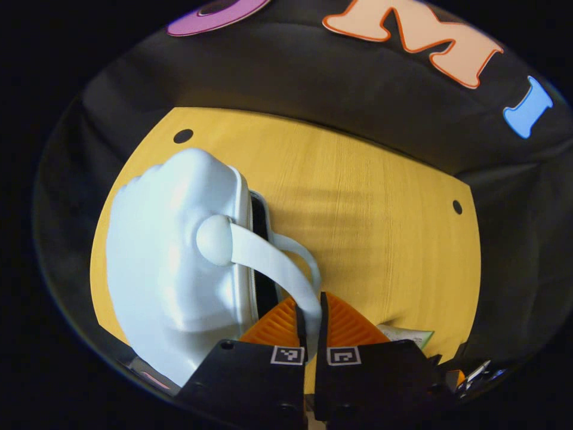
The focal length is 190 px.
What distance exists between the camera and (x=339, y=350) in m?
0.063

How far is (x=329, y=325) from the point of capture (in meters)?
0.092

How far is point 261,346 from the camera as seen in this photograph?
69mm

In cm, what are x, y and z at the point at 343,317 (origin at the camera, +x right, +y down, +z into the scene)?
(3.3, 7.2, 9.9)

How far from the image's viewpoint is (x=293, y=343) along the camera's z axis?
0.077 m

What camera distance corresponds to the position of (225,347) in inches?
2.68

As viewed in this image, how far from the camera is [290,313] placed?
0.355 feet

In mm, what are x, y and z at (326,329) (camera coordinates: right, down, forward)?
(20, 74, 89)

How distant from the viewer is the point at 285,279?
0.368 feet

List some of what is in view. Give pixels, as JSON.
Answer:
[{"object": "yellow wood-grain table", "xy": [376, 239]}, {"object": "pale blue hard-shell suitcase", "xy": [174, 263]}]

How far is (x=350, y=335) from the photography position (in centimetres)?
7.9

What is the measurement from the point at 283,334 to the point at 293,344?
1.0cm
